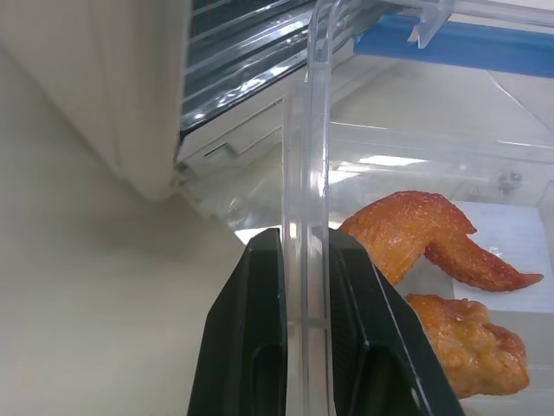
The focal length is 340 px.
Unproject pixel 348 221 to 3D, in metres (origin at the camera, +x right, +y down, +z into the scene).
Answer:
(0.026, 0.005, 0.125)

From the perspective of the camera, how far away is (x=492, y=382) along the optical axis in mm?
103

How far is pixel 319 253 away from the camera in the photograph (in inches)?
3.24

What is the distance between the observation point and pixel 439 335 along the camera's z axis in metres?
0.108

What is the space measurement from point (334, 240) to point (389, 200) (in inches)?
2.17

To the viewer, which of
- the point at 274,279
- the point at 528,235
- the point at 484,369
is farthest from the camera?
the point at 528,235

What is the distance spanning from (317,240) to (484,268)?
0.089m

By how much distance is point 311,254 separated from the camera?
0.084 m

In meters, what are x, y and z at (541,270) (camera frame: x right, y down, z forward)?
(0.122, 0.029, 0.154)

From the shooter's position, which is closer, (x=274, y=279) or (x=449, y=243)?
(x=274, y=279)

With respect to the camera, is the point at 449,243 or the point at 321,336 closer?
the point at 321,336

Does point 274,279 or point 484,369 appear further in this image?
point 484,369

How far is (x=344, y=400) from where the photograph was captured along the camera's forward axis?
65 mm

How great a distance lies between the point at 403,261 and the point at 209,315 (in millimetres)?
81

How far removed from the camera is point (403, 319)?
0.063 meters

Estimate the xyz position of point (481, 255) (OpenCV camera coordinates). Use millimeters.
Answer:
(82, 19, 135)

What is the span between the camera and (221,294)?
6.9 centimetres

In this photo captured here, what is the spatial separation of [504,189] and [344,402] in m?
0.157

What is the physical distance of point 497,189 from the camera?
0.172m

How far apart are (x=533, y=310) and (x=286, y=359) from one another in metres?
0.141

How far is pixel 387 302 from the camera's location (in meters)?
0.065

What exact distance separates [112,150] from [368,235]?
0.357 ft

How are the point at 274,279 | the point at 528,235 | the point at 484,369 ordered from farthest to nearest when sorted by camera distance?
the point at 528,235
the point at 484,369
the point at 274,279
